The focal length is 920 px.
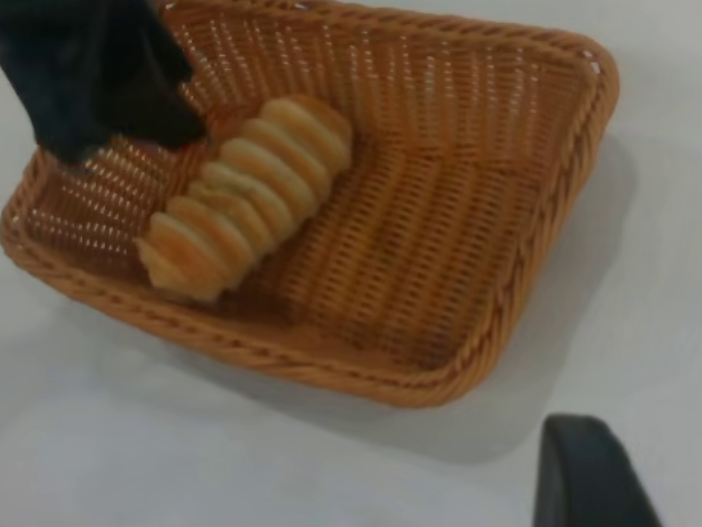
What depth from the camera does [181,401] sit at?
525mm

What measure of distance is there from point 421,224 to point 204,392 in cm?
15.4

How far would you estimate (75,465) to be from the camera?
1.731 feet

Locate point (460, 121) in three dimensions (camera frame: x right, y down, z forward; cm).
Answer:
(6.0, -7.9, 51.3)

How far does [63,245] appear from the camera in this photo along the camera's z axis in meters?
0.526

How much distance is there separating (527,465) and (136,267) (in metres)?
0.256

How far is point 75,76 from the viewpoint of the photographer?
38.3cm

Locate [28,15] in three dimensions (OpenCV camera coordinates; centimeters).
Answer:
(-12.4, -9.5, 35.4)

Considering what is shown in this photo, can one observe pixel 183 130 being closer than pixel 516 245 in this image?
No

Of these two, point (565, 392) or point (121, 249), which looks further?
point (121, 249)

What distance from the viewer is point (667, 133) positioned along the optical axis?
509mm

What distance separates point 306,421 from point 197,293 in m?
0.090

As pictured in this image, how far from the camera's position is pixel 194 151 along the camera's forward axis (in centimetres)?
58.7

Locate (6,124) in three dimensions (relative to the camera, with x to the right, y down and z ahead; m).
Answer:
(-0.256, -0.104, 0.684)

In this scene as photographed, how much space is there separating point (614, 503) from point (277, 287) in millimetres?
432

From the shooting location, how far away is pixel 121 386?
0.543 meters

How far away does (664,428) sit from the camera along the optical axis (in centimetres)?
43.7

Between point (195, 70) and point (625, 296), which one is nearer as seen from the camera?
point (625, 296)

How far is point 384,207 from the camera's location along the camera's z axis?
53.2 centimetres

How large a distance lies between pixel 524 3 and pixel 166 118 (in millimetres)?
253

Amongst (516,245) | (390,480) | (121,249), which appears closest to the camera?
(516,245)

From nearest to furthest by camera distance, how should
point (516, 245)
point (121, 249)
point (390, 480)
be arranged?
point (516, 245)
point (390, 480)
point (121, 249)

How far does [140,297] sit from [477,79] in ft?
0.680
